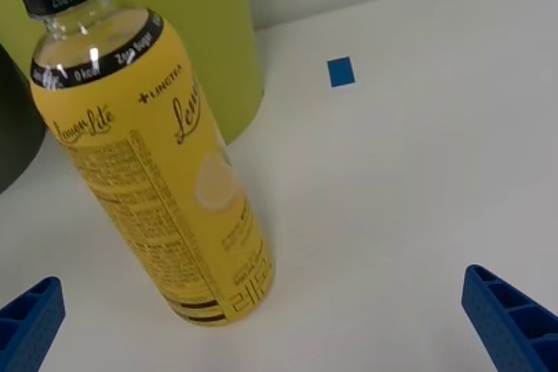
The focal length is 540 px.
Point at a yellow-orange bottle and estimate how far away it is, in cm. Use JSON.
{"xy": [127, 104], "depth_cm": 19.4}
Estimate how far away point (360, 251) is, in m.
0.30
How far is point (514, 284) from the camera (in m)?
0.27
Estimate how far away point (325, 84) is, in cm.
42.9
